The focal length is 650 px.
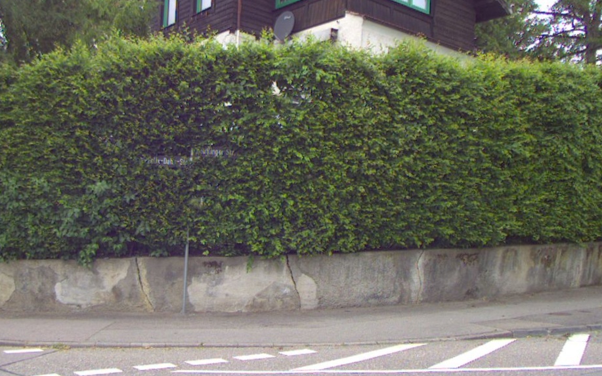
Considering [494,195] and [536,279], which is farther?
[536,279]

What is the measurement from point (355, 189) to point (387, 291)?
6.86ft

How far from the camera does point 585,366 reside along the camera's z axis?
787 cm

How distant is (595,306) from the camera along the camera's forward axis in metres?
12.9

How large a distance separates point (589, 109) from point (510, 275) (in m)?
3.80

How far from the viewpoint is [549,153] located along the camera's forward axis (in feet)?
47.9

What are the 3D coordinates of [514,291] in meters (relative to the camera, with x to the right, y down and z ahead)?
(4.42, 2.13, 14.56)

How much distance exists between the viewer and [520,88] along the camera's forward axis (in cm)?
1414

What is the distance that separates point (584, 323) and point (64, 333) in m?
8.26

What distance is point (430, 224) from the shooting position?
13.0m

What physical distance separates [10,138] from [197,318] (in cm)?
490

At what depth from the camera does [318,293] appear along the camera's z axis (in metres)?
12.3

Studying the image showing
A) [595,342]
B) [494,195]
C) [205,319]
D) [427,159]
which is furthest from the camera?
[494,195]

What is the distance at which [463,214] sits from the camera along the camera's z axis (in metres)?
13.4

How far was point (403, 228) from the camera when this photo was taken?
495 inches

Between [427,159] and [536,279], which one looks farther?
[536,279]

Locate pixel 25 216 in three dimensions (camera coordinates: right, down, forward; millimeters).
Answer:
(-5201, 507, 11613)

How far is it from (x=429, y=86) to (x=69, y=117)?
22.2ft

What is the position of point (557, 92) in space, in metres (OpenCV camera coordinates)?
(5.16, -1.86, 14.56)

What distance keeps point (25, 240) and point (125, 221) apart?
2.11 meters

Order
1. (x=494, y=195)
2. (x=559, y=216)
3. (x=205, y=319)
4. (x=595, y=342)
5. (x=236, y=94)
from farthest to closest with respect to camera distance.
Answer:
(x=559, y=216) → (x=494, y=195) → (x=236, y=94) → (x=205, y=319) → (x=595, y=342)

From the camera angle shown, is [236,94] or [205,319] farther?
[236,94]

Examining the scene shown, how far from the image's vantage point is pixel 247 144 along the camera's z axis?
11.6 m
